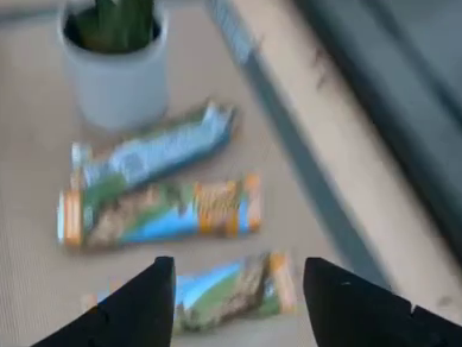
Question: So is the wrapper seen at (171, 209) left of the fingers, or right of them? Answer in a sentence.
Answer: To center on the wrapper seen at (171, 209), the arm must translate left.

Question: If I'm looking through this camera, how far away is the wrapper seen at (171, 209)? In mm, please. Answer in a sentence.
Answer: The distance between the lens and the wrapper seen at (171, 209) is 257 millimeters.

